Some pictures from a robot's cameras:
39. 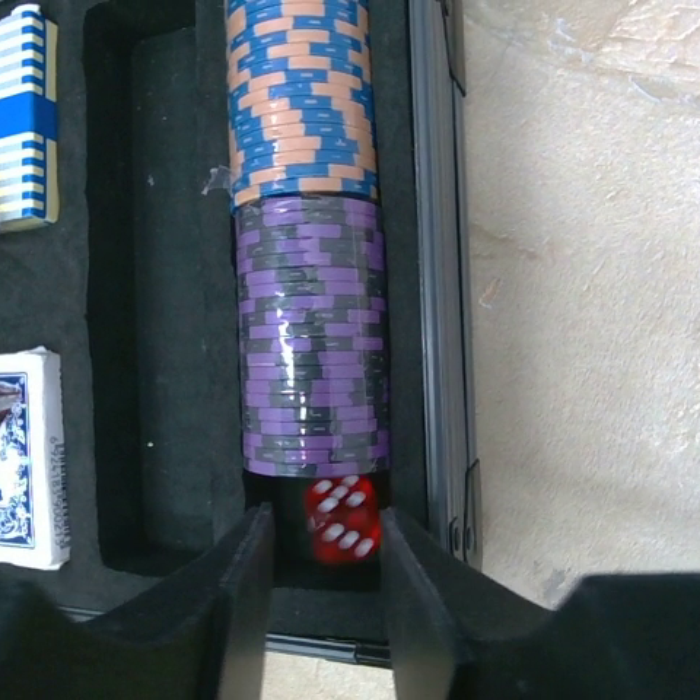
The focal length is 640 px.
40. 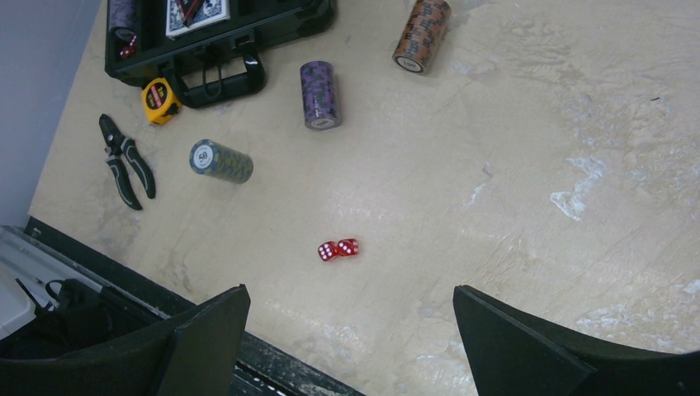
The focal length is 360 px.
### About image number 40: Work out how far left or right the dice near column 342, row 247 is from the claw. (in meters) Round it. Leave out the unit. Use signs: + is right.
-0.01

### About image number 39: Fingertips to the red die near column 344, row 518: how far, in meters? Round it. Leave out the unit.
0.02

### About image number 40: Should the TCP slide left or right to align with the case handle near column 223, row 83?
left

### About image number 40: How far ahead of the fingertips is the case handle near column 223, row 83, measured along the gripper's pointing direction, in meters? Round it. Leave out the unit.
0.36

